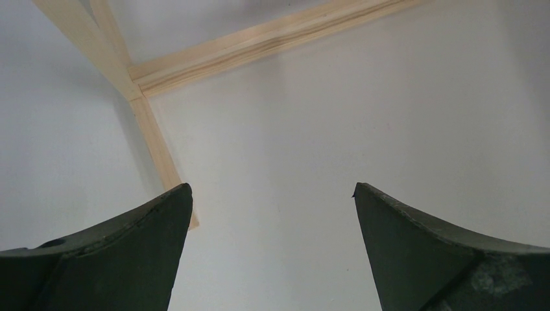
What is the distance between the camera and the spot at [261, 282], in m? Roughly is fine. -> 0.26
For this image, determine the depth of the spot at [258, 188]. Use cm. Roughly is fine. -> 27
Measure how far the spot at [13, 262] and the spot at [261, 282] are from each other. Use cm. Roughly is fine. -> 23
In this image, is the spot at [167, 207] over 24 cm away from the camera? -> no
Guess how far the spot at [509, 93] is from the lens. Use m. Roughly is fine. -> 0.33
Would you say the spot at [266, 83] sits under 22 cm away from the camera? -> no
